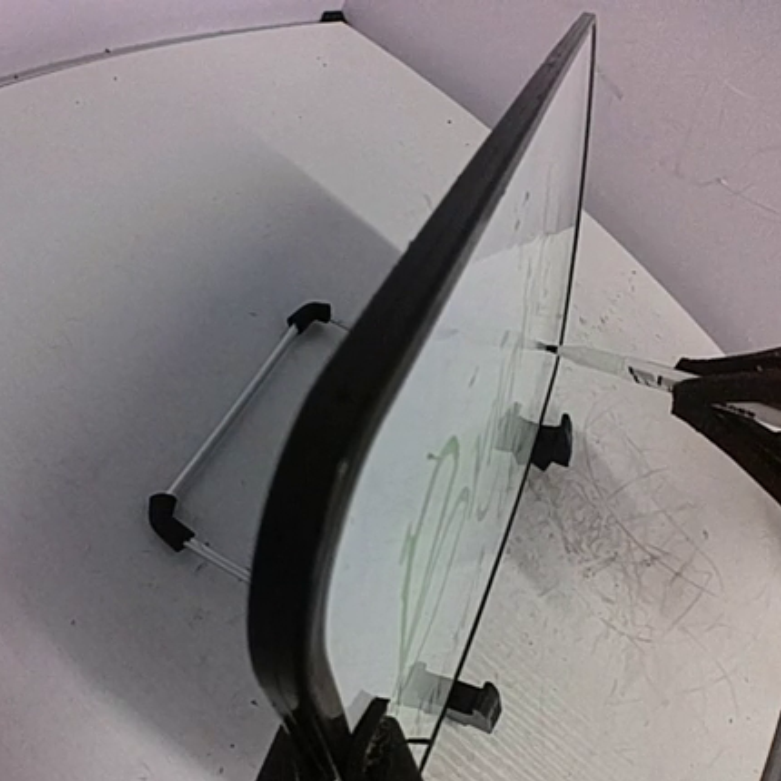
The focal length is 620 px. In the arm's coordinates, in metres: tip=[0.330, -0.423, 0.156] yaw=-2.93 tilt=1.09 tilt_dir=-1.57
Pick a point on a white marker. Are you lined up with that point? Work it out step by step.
White marker: at (647, 373)
Where the gripper would land if it went straight down: (201, 764)
Error right in the picture: about 0.146 m
Error up in the picture: about 0.141 m
Picture right, in the arm's axes = (cos(yaw), sin(yaw)) = (cos(-2.93), sin(-2.93)) = (-0.978, -0.210)
Picture up, in the arm's axes = (-sin(yaw), cos(yaw)) = (0.210, -0.978)
Move = error right * picture right + error up * picture up = 0.146 * (-0.978, -0.210) + 0.141 * (0.210, -0.978) = (-0.113, -0.169) m
Goal = tip + move = (0.330, -0.423) + (-0.113, -0.169) = (0.217, -0.592) m
Distance to move = sqrt((-0.113)^2 + (-0.169)^2) = 0.203 m
Lined up (within 0.02 m)? 0.203 >= 0.02, so no
